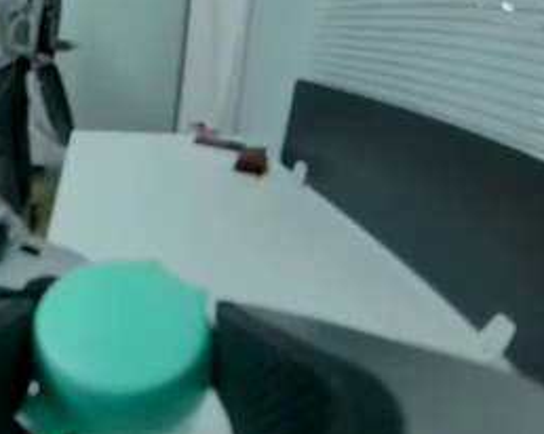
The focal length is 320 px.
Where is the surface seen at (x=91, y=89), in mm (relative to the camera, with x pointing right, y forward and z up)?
(-1107, 1689, 821)

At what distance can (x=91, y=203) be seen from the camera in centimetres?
52.5

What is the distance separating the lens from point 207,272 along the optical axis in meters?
0.474

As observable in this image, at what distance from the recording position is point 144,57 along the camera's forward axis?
1.753 meters

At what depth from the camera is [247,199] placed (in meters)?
0.720

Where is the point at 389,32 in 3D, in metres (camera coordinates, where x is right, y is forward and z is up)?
(0.261, 0.616, 0.346)

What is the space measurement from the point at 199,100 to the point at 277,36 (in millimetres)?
1669

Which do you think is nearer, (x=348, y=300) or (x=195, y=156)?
(x=348, y=300)

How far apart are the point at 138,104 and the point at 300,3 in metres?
1.459

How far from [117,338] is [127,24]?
2.099 metres

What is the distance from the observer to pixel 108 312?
0.087 m

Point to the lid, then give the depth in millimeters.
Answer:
(117, 340), 82 millimeters

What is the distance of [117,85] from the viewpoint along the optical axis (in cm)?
175.5

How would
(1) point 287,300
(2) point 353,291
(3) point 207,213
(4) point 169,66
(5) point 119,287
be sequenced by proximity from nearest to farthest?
(5) point 119,287 < (1) point 287,300 < (2) point 353,291 < (3) point 207,213 < (4) point 169,66

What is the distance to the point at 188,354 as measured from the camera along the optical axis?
9.0 cm

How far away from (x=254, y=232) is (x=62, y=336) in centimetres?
53.3

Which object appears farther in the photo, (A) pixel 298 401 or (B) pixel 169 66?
(B) pixel 169 66

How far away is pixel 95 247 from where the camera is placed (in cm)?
43.1
